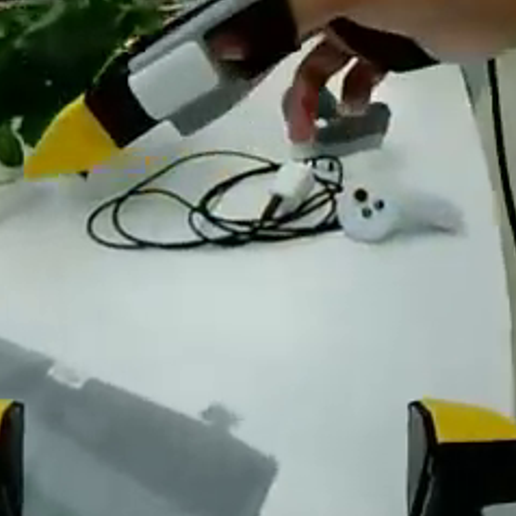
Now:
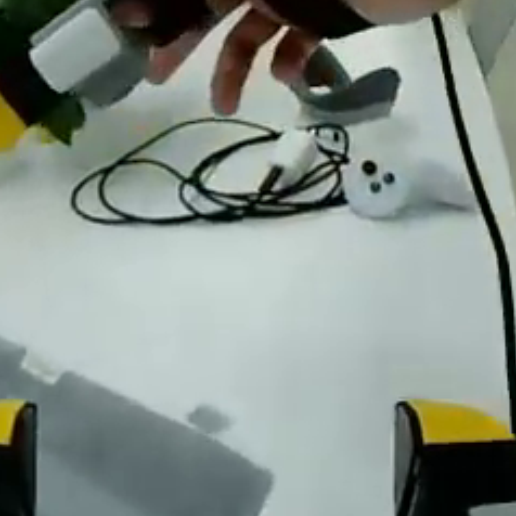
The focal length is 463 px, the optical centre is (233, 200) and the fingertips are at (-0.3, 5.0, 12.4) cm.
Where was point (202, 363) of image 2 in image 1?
[216, 370]
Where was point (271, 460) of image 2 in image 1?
[276, 449]
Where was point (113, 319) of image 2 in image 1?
[132, 332]
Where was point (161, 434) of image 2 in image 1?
[177, 430]
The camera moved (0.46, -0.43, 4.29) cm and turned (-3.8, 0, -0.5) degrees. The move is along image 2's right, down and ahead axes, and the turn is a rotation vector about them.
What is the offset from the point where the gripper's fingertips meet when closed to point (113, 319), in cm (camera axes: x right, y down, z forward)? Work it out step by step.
Same point in image 1: (132, 332)
Lens distortion: too large to triangulate
Estimated depth ≈ 34.2 cm
Right of the camera ≈ -9.3 cm
Down from the camera ≈ 9.3 cm
Offset = (right, down, depth) − fingertips = (-9.3, 9.3, 34.2) − (-0.3, 5.0, 12.4) = (-9.0, 4.3, 21.8) cm
Would closing now pinch that exact spot? no
